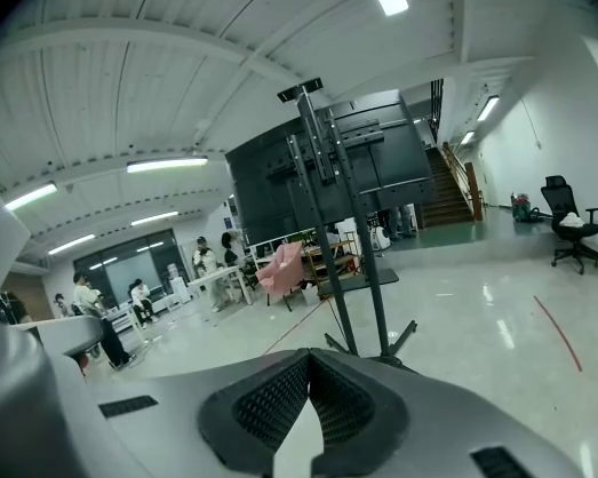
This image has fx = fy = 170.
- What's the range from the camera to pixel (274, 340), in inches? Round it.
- around 64 in
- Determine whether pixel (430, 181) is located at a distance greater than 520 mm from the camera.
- yes
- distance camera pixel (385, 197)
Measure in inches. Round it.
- around 33 in
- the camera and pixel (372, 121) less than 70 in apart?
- yes
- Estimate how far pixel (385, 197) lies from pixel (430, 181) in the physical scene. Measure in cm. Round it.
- around 27 cm
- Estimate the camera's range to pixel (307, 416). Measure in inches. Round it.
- around 26 in
